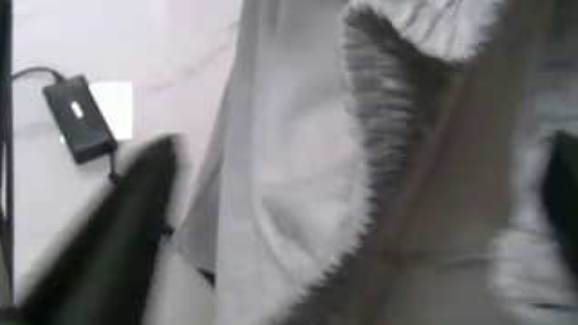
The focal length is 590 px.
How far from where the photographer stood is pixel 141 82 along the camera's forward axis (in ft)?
4.772

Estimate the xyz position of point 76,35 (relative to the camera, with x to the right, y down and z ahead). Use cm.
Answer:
(-54.1, -32.6, 151.0)

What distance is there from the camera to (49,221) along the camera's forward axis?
123.4 centimetres

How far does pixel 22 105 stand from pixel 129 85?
0.243m

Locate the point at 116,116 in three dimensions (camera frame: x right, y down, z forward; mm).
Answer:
(-404, -109, 1388)

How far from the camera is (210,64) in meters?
1.510

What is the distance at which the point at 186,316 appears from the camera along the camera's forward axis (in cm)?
113.0

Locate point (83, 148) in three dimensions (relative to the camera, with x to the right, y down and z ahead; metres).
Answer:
(-0.444, -0.030, 1.282)

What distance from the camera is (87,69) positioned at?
145.8 centimetres

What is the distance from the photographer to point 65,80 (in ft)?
4.470

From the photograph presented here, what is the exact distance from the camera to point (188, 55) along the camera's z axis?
1.516 metres

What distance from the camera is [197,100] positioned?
57.00 inches

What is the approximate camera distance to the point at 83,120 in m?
1.314
